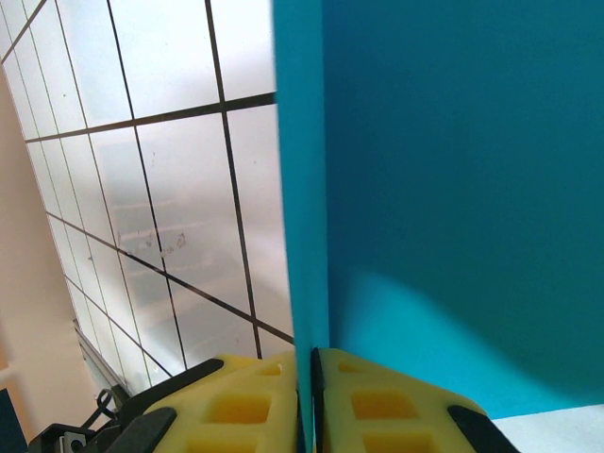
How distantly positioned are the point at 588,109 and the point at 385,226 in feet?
0.174

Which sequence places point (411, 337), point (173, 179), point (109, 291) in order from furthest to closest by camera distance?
1. point (109, 291)
2. point (173, 179)
3. point (411, 337)

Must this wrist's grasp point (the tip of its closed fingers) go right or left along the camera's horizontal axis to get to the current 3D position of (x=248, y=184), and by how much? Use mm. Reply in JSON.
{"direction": "left", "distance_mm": 24}

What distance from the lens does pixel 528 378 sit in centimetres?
9.2

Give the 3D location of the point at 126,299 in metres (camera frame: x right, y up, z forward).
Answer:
(-0.163, -0.064, 0.346)

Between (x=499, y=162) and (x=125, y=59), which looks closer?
(x=499, y=162)

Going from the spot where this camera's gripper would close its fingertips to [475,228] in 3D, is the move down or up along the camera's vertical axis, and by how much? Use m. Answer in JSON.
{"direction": "up", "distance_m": 0.035}

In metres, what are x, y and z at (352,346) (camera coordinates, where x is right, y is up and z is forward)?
(0.018, -0.041, 0.131)

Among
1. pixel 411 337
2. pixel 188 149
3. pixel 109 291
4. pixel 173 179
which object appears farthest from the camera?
pixel 109 291

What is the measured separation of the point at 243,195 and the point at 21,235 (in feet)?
1.812

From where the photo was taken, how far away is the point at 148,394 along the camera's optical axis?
144 mm

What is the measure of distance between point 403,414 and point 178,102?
0.167m

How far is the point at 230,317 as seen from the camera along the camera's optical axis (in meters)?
0.201

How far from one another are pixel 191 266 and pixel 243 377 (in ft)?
0.511

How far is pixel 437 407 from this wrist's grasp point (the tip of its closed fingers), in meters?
0.037

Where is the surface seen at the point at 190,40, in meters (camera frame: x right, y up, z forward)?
(-0.048, 0.082, 0.159)

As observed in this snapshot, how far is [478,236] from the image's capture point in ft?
0.296

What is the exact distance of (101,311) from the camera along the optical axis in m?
0.448

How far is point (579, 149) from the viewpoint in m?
0.073

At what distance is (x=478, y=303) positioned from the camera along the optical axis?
9.5 centimetres

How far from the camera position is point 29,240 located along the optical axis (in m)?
0.557

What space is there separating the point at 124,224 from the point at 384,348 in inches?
9.55

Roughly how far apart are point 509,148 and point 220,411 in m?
0.081

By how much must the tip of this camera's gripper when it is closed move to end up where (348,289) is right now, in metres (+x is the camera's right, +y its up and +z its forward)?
(0.014, 0.015, 0.032)

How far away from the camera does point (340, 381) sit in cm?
7.1

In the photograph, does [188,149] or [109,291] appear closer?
[188,149]

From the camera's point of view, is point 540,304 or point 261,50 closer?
point 540,304
